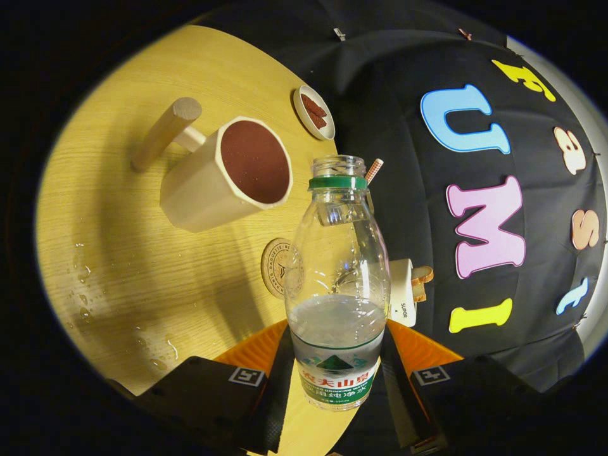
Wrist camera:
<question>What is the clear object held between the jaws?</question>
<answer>a plastic bottle</answer>
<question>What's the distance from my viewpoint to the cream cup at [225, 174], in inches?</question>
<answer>4.4 inches</answer>
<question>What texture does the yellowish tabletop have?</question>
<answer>wood grain</answer>
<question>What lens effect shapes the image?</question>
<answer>fisheye distortion with dark corners</answer>
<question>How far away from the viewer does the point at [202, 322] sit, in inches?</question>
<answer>6.3 inches</answer>
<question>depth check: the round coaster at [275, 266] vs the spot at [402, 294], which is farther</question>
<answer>the spot at [402, 294]</answer>
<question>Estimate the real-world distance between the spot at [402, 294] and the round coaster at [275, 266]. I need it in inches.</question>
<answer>9.0 inches</answer>
